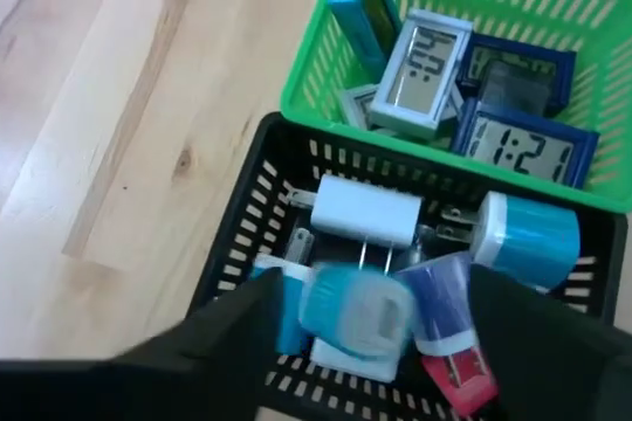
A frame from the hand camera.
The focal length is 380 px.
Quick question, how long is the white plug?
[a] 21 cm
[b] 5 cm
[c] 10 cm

[b]

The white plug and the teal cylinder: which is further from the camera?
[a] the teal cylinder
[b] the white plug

[b]

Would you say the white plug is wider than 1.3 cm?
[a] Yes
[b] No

[a]

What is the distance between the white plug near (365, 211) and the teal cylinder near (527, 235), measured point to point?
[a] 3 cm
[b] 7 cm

[b]

